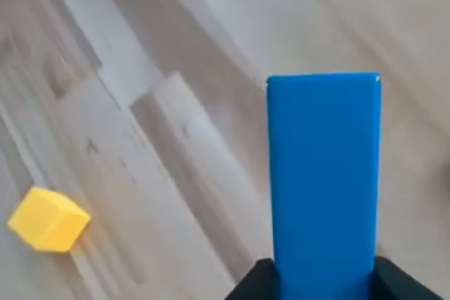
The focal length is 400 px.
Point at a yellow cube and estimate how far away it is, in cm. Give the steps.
Location: (47, 220)
Edges: (21, 202), (74, 239)
Size in pixels = sqrt((74 - 21)**2 + (239 - 202)**2) = 65 px
True size ~ 4.0 cm
Depth = focal length * true size / size in pixels = 400 * 4.0 / 65 = 24.6 cm
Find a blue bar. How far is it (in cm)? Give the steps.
Location: (323, 106)
Edges: (273, 222), (375, 220)
Size in pixels = sqrt((375 - 273)**2 + (222 - 220)**2) = 102 px
True size ~ 2.3 cm
Depth = focal length * true size / size in pixels = 400 * 2.3 / 102 = 9.0 cm
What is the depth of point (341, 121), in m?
0.085
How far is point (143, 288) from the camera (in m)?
0.262
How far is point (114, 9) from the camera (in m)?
0.303
